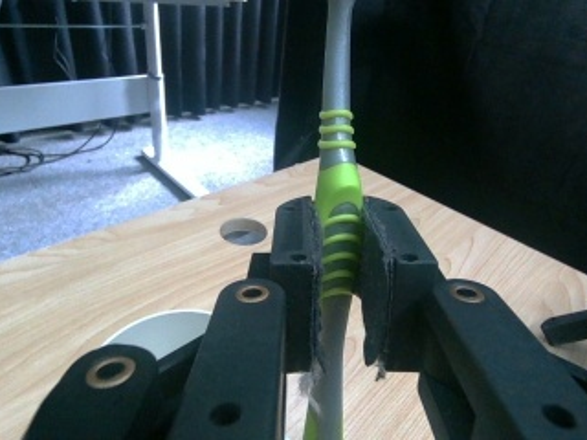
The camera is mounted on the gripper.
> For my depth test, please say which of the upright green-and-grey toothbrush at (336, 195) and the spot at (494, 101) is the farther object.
That would be the spot at (494, 101).
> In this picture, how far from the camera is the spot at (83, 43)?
About 164.9 cm.
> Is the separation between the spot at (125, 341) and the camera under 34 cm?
Yes.
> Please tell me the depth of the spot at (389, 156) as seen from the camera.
I'd estimate 130.6 cm.
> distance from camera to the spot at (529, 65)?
Depth: 97.8 cm.
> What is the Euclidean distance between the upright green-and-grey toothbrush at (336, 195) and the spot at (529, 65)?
Around 111.9 cm.
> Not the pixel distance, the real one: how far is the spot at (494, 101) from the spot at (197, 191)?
Best guess: 104.2 cm.
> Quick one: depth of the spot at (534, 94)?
About 99.1 cm from the camera.
